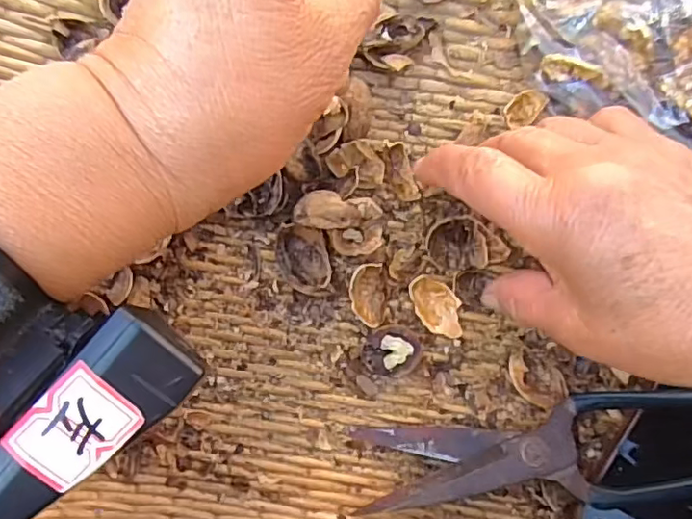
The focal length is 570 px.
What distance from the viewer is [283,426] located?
28.6cm

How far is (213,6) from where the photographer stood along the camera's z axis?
0.435 ft

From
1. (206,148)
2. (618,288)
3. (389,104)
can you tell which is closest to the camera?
(206,148)

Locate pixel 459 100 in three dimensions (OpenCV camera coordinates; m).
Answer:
(0.058, -0.083, 0.304)

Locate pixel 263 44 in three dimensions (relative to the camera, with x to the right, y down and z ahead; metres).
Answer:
(-0.020, -0.052, 0.136)

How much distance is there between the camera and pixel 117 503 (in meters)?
0.254

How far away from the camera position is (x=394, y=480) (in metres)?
0.287

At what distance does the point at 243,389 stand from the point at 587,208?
0.591 ft

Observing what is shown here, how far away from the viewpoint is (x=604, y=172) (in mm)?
199

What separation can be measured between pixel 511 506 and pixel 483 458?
3.7cm

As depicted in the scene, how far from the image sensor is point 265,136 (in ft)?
0.472

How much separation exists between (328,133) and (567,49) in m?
0.118

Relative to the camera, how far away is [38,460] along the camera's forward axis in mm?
138

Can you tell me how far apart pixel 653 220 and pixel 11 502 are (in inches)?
8.10

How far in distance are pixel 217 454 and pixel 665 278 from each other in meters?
0.208

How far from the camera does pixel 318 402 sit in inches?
11.36

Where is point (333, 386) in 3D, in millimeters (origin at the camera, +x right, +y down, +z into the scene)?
(-7, 64, 289)

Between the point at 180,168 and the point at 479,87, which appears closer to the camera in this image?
the point at 180,168

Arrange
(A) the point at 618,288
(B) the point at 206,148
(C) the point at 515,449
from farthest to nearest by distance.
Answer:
1. (C) the point at 515,449
2. (A) the point at 618,288
3. (B) the point at 206,148

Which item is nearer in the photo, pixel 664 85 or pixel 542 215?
pixel 542 215

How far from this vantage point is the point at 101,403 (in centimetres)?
14.3

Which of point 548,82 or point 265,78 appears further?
point 548,82

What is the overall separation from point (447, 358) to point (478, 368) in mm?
17
